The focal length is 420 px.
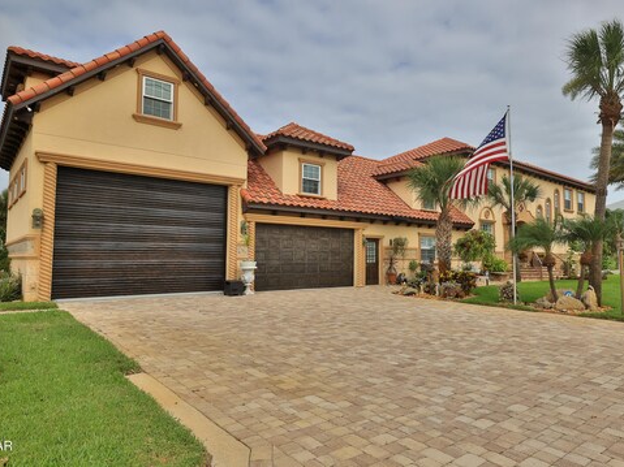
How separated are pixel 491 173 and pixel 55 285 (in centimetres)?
2526

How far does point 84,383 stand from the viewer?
5112 mm

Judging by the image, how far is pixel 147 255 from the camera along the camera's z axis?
1466 cm

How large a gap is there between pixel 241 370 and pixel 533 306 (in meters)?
11.5

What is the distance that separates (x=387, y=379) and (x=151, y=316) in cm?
698

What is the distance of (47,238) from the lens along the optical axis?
1282cm

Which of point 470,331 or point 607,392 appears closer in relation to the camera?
point 607,392

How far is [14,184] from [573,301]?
21.2 metres

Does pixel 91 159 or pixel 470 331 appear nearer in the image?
pixel 470 331

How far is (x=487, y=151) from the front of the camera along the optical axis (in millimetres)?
14581

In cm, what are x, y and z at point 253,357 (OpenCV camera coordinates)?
(-95, 203, 689)

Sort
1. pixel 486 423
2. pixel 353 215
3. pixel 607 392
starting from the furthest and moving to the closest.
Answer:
pixel 353 215 → pixel 607 392 → pixel 486 423

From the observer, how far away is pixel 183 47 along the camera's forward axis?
15774 millimetres

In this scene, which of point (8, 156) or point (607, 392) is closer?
point (607, 392)

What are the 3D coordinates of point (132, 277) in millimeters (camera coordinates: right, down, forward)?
(-5962, 1480, 14333)

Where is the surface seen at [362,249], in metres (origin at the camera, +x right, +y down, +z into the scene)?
(2.56, 0.78, 20.57)

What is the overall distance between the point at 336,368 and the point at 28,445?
3821 mm

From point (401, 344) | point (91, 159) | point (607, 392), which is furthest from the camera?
point (91, 159)

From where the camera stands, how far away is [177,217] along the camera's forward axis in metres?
15.3

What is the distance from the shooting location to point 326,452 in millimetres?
3629

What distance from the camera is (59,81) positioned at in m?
12.7

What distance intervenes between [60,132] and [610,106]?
18.2m

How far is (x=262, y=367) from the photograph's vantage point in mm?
6295
